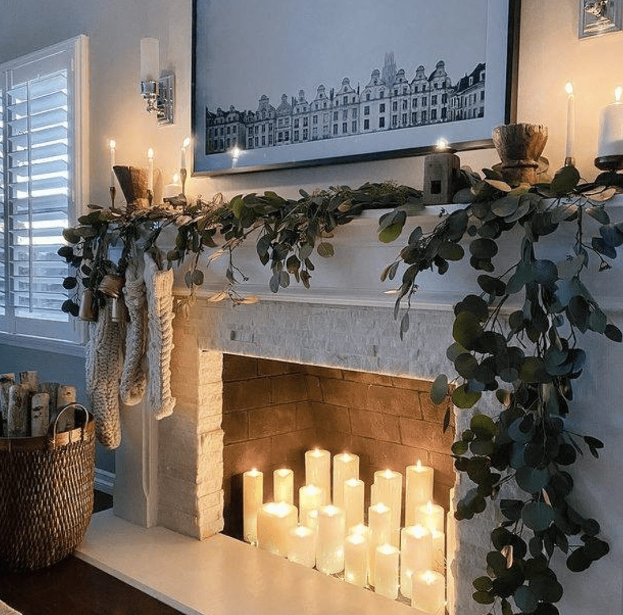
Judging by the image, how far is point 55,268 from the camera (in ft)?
8.90

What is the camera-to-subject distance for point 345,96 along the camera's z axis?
187cm

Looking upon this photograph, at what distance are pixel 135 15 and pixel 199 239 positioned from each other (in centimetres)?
102

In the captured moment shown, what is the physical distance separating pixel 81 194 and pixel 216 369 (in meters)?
0.91

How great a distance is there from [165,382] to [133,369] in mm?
129

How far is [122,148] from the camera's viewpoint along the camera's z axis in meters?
2.48

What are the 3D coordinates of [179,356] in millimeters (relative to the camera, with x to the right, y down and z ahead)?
(-419, 157, 2221)

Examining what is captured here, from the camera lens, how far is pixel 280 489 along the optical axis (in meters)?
2.28

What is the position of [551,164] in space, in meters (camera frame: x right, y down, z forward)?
(0.54, -0.32, 1.56)

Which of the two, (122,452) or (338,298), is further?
(122,452)

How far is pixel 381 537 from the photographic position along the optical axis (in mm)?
2078

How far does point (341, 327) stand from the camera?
1.77 metres

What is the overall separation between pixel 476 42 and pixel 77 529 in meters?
1.76

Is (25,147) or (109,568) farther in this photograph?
(25,147)

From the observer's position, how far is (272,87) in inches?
79.7

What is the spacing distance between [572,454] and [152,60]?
68.4 inches

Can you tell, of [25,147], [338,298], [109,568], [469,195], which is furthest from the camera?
[25,147]

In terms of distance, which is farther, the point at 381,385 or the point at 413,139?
the point at 381,385

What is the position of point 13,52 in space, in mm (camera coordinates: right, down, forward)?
(-1237, -1058, 2891)

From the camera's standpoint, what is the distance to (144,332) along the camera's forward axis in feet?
7.05

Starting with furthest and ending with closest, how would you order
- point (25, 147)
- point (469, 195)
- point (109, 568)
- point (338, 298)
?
point (25, 147), point (109, 568), point (338, 298), point (469, 195)

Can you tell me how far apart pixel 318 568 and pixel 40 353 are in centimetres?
153

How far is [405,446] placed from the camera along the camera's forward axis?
7.23ft
